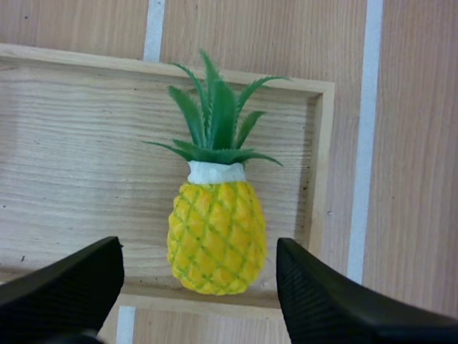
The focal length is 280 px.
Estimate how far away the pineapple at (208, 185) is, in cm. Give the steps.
Real span ≈ 10.6 cm
Edges: (192, 289), (225, 83)
Span in the image = √((225 − 192)² + (289 − 83)²) = 209 px
Distance from the camera = focal length × real span / span in the image = 280 × 10.6 / 209 = 14.2 cm
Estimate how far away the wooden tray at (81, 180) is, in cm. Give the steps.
Real span ≈ 15.7 cm
Edges: (141, 306), (170, 65)
Span in the image = √((170 − 141)² + (306 − 65)²) = 243 px
Distance from the camera = focal length × real span / span in the image = 280 × 15.7 / 243 = 18.1 cm
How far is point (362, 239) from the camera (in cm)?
20.5
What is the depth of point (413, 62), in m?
0.207
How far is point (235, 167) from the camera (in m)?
0.153
